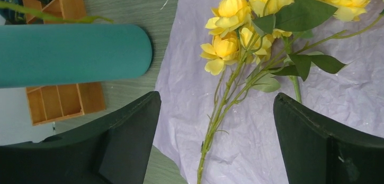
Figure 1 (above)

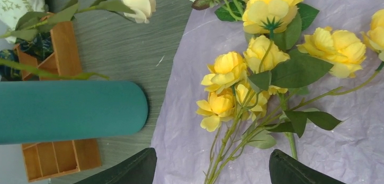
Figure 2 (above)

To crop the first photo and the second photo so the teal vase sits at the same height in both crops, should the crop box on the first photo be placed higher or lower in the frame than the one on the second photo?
higher

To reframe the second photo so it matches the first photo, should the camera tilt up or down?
down

